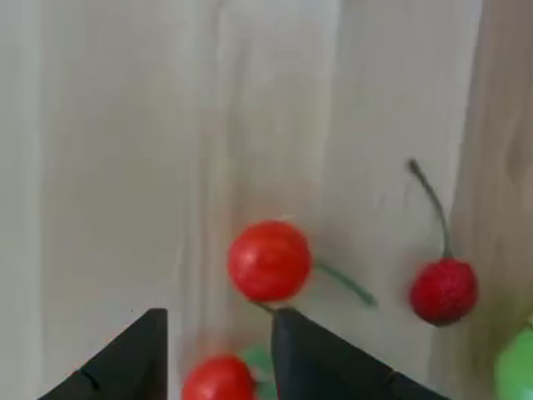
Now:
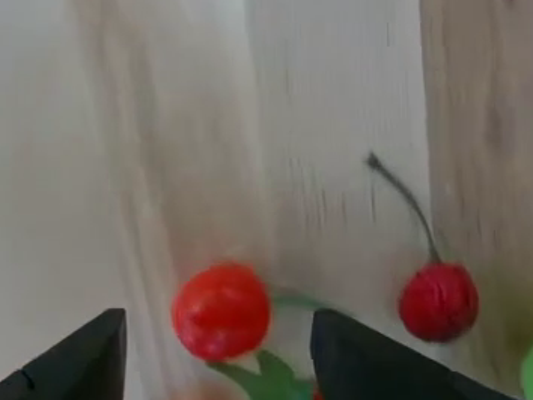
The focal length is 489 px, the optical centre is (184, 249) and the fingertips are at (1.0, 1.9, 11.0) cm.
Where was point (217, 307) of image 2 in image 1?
[266, 254]
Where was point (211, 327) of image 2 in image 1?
[259, 270]
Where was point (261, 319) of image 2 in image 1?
[302, 271]
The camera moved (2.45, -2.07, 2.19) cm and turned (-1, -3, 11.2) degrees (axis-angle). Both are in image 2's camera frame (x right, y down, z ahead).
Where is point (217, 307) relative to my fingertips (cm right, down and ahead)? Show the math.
Match in image 1: (266, 254)
Lens distortion: small
Without the rotation = (266, 254) rotated by (1, 3, -11.2) degrees = (291, 227)
Disparity in y = 227 - 307 = -80 px
Pixels from centre = 227 - 249 = -22 px
Depth = (focal length · move down - pixels from centre · move ahead) / disparity = (489 · (-2.07) - (-22) · 2.19) / (-80) = (-1012.23 - (-48.18)) / (-80) = -964.05 / (-80) = 12.1 cm
Right of the camera = (x - centre x) · depth / focal length = (217 - 184) · 12.1 / 489 = 0.8 cm
Down from the camera = (y - centre y) · depth / focal length = (307 - 249) · 12.1 / 489 = 1.4 cm
Offset = (right, down, depth) - fingertips = (0.8, 1.4, 12.1) - (1.0, 1.9, 11.0) = (-0.2, -0.5, 1.1) cm
Between the fingers? maybe
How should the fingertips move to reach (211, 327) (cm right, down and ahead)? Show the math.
Match in image 1: (259, 270)
Lens distortion: small
Without the rotation = (259, 270) rotated by (1, 3, -11.2) degrees = (287, 244)
Disparity in y = 244 - 327 = -83 px
Pixels from centre = 244 - 249 = -5 px
Depth = (focal length · move down - pixels from centre · move ahead) / disparity = (489 · (-2.07) - (-5) · 2.19) / (-83) = (-1012.23 - (-10.95)) / (-83) = -1001.28 / (-83) = 12.1 cm
Right of the camera = (x - centre x) · depth / focal length = (211 - 184) · 12.1 / 489 = 0.7 cm
Down from the camera = (y - centre y) · depth / focal length = (327 - 249) · 12.1 / 489 = 1.9 cm
Offset = (right, down, depth) - fingertips = (0.7, 1.9, 12.1) - (1.0, 1.9, 11.0) = (-0.3, 0.0, 1.1) cm
Between the fingers? maybe
